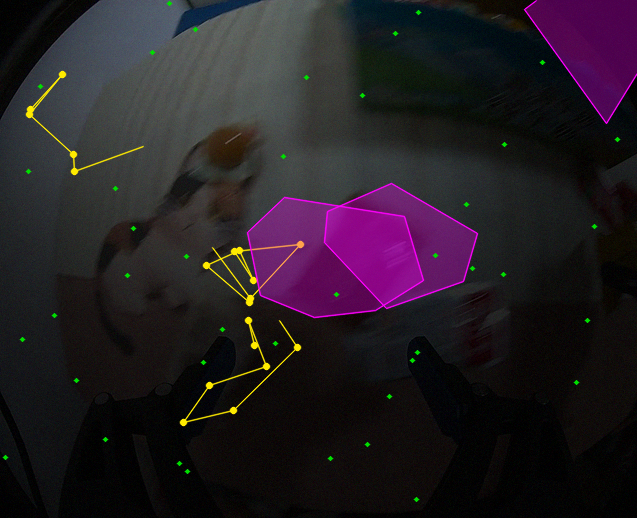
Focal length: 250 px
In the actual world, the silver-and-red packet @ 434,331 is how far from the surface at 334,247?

Roughly 10.0 cm

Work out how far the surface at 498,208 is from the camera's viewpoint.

Roughly 15.5 cm

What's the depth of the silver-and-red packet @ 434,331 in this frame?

Roughly 16.7 cm

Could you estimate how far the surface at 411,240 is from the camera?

Roughly 17.1 cm

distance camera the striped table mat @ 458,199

Roughly 16.2 cm

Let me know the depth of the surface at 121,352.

Roughly 22.9 cm

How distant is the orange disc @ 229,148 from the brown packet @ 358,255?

Roughly 14.7 cm

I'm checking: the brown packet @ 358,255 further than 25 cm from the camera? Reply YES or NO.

NO

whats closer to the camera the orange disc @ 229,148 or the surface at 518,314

The surface at 518,314

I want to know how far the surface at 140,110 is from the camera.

Roughly 24.4 cm

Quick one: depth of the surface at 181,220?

Roughly 21.3 cm

